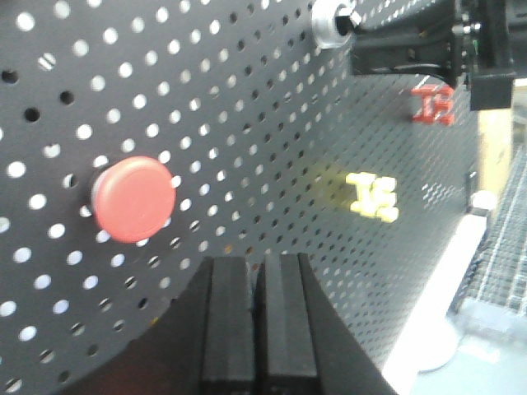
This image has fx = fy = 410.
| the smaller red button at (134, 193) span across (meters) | 0.040 |
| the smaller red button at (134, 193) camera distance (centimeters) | 19.4 |
